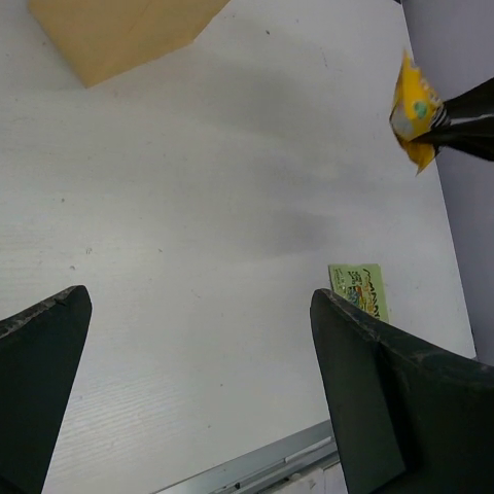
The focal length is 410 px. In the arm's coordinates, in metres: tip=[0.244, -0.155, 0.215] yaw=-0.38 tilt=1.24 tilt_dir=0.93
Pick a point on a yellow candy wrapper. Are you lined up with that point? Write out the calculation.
Yellow candy wrapper: pixel (418, 107)
Where the gripper would land if it went straight down: (49, 330)
Error right in the picture ≈ 0.220 m
Error up in the picture ≈ 0.177 m
Picture right, in the arm's axes = (cos(yaw), sin(yaw)) = (cos(-0.38), sin(-0.38)) = (0.929, -0.371)
Picture up, in the arm's axes = (-sin(yaw), cos(yaw)) = (0.371, 0.929)
Move = error right × picture right + error up × picture up = 0.220 × (0.929, -0.371) + 0.177 × (0.371, 0.929) = (0.270, 0.083) m
Target = tip + move = (0.244, -0.155) + (0.270, 0.083) = (0.514, -0.072) m
Length of the move = √(0.270² + 0.083²) = 0.282 m
Lined up (within 0.02 m)? 0.282 ≥ 0.02, so no
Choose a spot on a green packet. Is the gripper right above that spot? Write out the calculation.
Green packet: pixel (356, 282)
Where the gripper would land if it went straight down: (49, 330)
Error right in the picture ≈ 0.371 m
Error up in the picture ≈ 0.078 m
Picture right, in the arm's axes = (cos(yaw), sin(yaw)) = (cos(-0.38), sin(-0.38)) = (0.929, -0.371)
Picture up, in the arm's axes = (-sin(yaw), cos(yaw)) = (0.371, 0.929)
Move = error right × picture right + error up × picture up = 0.371 × (0.929, -0.371) + 0.078 × (0.371, 0.929) = (0.374, -0.065) m
Target = tip + move = (0.244, -0.155) + (0.374, -0.065) = (0.618, -0.220) m
Length of the move = √(0.374² + (-0.065)²) = 0.380 m
Lined up (within 0.02 m)? 0.380 ≥ 0.02, so no
